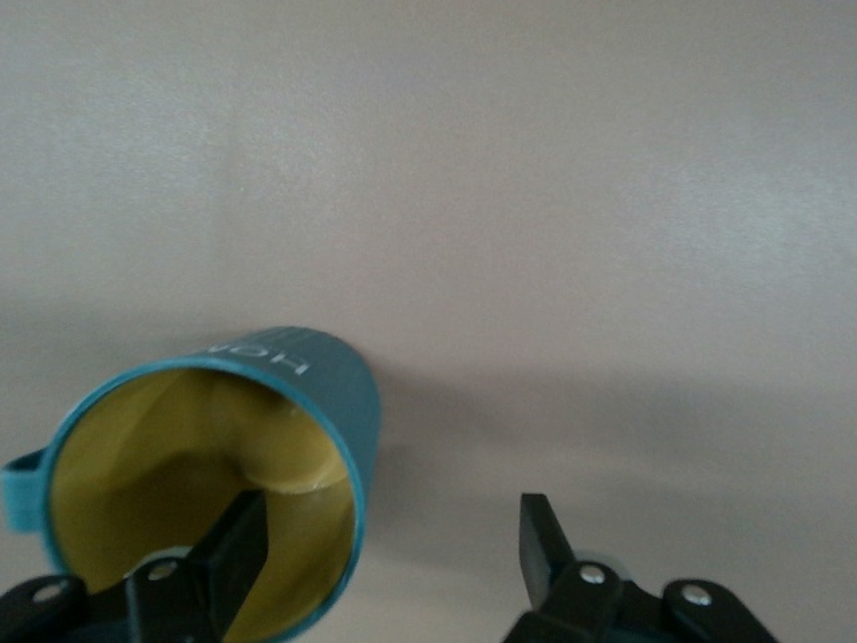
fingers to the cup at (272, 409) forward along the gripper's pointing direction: 2.4 inches
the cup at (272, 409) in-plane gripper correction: left: 2.2 inches / up: 0.6 inches
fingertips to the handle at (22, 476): 4.1 inches
